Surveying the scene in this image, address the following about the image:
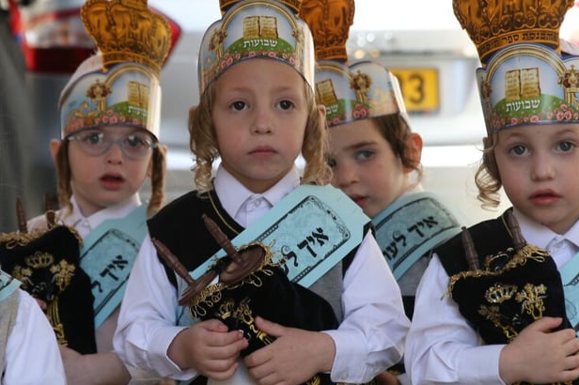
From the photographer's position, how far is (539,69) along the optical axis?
16.7 ft

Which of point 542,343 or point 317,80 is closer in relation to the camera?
point 542,343

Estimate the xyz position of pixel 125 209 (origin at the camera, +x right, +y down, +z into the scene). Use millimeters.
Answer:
(-388, 41, 6432)

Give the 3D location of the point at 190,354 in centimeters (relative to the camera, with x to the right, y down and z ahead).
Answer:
(-19, 31, 517)

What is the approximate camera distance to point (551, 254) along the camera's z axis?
5146 millimetres

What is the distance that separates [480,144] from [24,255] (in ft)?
12.1

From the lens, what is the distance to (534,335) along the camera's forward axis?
15.7ft

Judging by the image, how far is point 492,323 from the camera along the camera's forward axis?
16.1 feet

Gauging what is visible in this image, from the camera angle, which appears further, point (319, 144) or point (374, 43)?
point (374, 43)

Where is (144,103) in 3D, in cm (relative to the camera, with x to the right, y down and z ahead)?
(-34, -21, 645)

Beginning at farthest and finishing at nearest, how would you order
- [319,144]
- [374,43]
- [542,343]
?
[374,43]
[319,144]
[542,343]

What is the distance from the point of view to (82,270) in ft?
20.1

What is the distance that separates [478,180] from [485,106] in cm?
25

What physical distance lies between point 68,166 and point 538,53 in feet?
5.96

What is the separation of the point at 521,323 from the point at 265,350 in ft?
1.67

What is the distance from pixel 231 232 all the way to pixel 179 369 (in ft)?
1.03

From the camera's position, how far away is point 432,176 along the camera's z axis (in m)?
9.25

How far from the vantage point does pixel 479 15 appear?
531 centimetres

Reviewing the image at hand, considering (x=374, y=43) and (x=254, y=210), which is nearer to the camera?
(x=254, y=210)

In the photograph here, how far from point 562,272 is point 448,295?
22cm

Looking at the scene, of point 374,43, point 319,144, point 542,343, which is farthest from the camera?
point 374,43

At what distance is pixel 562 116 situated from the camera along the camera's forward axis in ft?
16.5

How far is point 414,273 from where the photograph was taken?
20.9 feet
